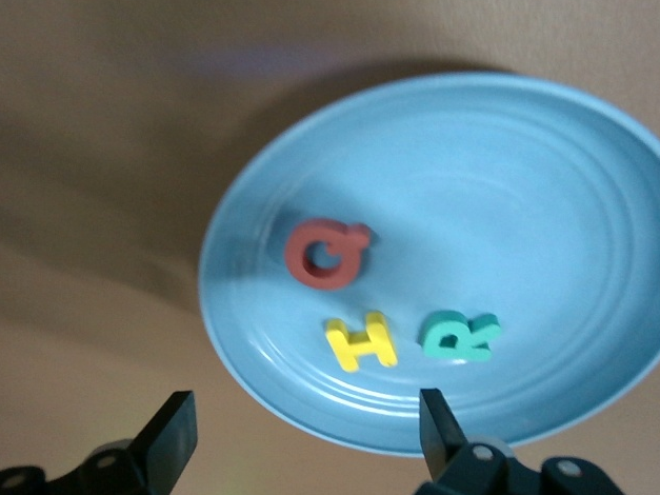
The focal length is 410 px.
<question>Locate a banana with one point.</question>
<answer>The camera can't see the banana from here.</answer>
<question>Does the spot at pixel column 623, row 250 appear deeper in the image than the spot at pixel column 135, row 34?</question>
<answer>Yes.</answer>
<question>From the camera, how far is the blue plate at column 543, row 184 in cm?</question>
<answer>About 15.3 cm from the camera.</answer>
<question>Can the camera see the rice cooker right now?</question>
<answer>No.</answer>
